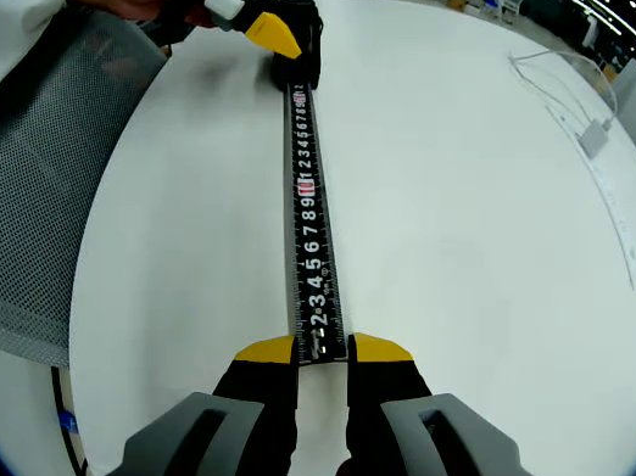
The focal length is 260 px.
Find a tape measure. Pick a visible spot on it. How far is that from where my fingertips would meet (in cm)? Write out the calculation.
Where the fingertips would meet: pixel (331, 324), depth ~ 12.5 cm
Tape measure: pixel (316, 308), depth ~ 11.8 cm
Ahead = object depth - fingertip depth = 11.8 - 12.5 = -0.7 cm
Right of the fingertips ~ -0.8 cm
Down from the fingertips ~ -1.3 cm
Straight-line distance = sqrt(ahead**2 + right**2 + down**2) = sqrt((-0.7)**2 + (-0.8)**2 + (-1.3)**2) = 1.7 cm
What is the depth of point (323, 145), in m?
0.190
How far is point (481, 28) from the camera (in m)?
0.394
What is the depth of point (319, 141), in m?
0.185
